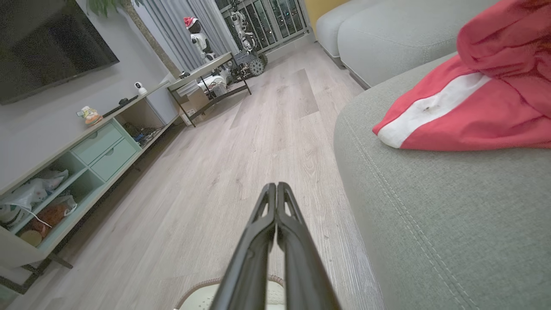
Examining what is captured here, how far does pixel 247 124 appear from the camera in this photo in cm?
169.5

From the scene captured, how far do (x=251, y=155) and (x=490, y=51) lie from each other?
43.78 inches

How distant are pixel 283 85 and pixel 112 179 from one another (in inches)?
64.60

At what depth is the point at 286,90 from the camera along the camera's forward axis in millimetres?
1947

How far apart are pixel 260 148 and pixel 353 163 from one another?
941mm

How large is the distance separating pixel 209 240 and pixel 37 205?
1137mm

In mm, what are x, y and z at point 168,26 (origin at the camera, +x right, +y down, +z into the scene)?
(-1555, -1859, 3075)

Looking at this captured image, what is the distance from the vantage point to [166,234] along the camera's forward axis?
1004 mm

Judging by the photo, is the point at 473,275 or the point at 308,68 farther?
the point at 308,68

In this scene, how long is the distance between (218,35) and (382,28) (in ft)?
10.213

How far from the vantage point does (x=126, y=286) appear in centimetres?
84.5

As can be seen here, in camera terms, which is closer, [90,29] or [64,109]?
[64,109]

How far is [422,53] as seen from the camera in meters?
0.591

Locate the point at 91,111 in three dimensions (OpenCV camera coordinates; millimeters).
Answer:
(-1506, -356, 1730)

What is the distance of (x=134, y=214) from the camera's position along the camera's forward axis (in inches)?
51.99

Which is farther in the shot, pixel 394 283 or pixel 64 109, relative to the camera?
pixel 64 109

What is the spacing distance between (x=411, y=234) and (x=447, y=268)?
0.044 m

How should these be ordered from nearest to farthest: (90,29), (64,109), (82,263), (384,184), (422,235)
(422,235)
(384,184)
(82,263)
(64,109)
(90,29)

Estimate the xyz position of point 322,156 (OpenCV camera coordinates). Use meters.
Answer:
(0.208, 0.008, 0.957)

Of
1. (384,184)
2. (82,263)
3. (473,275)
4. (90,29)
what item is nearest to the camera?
(473,275)

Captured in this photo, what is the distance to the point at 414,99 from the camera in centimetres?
27.7

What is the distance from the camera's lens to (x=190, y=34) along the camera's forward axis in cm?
317.7

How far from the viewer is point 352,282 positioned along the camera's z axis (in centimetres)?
51.6
